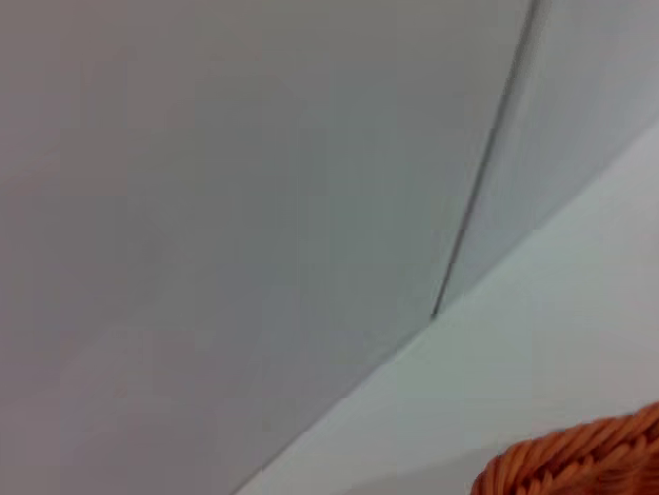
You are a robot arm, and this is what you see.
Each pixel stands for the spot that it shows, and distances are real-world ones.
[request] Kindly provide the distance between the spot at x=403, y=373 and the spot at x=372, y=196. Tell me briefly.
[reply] Somewhere around 0.152 metres.
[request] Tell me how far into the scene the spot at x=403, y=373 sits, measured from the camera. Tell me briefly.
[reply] Looks like 0.351 metres.
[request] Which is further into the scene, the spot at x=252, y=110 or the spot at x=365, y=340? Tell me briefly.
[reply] The spot at x=365, y=340 is the more distant one.
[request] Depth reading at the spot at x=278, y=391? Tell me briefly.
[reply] Somewhere near 0.276 metres.
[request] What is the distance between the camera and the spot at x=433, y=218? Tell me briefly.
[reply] Estimated at 0.286 metres.
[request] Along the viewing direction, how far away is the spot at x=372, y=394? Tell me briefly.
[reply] Its depth is about 0.343 metres.
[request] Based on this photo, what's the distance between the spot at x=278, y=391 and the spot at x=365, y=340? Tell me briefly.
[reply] Just about 0.059 metres.
